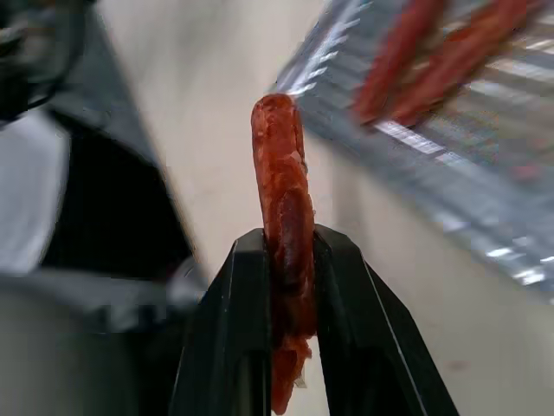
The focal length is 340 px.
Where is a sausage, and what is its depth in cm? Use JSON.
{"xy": [420, 16], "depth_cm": 17.3}
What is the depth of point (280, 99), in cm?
10.0
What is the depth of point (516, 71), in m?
0.153
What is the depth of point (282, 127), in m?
0.094
